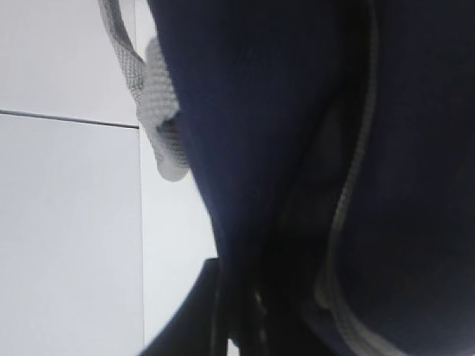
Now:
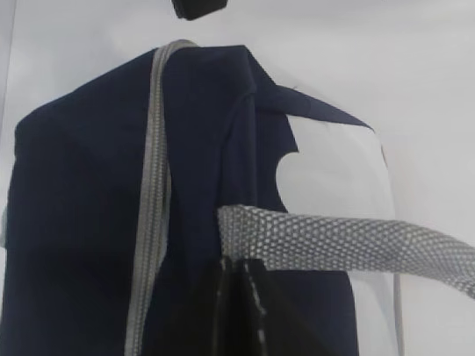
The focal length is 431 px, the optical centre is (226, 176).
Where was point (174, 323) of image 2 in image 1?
on the gripper
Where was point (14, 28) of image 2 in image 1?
out of view
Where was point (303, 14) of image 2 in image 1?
out of view
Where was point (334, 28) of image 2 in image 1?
out of view
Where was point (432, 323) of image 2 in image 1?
out of view
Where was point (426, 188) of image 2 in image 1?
out of view
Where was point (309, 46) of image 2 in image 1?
out of view
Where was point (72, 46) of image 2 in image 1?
out of view
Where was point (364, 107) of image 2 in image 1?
out of view
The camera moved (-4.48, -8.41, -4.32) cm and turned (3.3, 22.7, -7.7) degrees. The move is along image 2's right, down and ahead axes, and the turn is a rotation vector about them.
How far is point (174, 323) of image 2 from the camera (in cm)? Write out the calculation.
Same point in image 1: it moves with the camera, so can't triangulate
Depth ≈ 9.3 cm
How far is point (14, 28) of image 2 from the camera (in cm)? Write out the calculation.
Same point in image 1: out of view, so can't triangulate
Depth ≈ 49.6 cm
